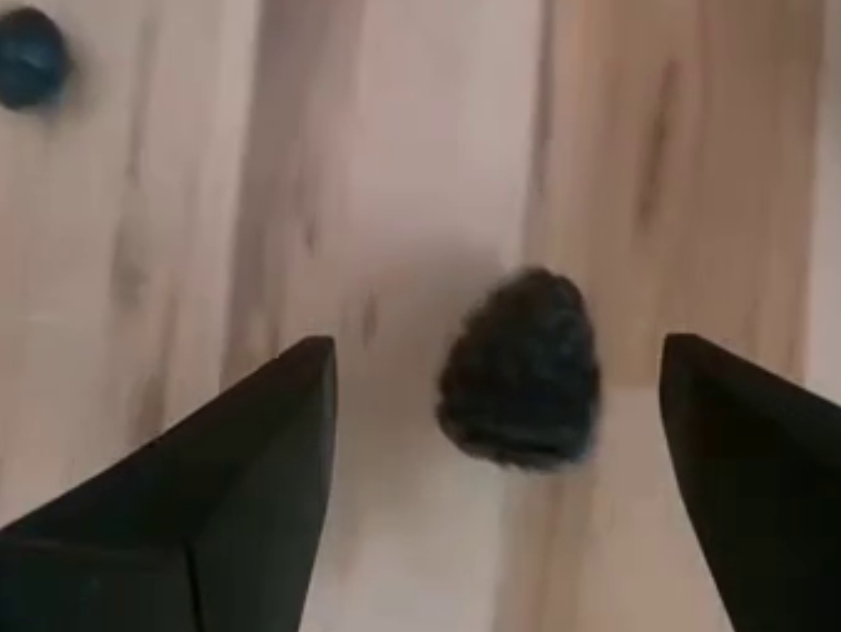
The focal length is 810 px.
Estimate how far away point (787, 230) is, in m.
0.12
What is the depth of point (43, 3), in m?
0.13
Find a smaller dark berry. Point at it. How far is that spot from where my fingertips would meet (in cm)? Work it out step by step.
Where the fingertips would meet: pixel (513, 368), depth ~ 10.9 cm
Smaller dark berry: pixel (21, 55), depth ~ 11.9 cm
Forward = object depth - fingertip depth = 11.9 - 10.9 = 1.0 cm
Right of the fingertips ~ -7.2 cm
Down from the fingertips ~ -4.4 cm
Total distance = sqrt(forward**2 + right**2 + down**2) = sqrt(1.0**2 + (-7.2)**2 + (-4.4)**2) = 8.5 cm
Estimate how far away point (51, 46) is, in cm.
12.1
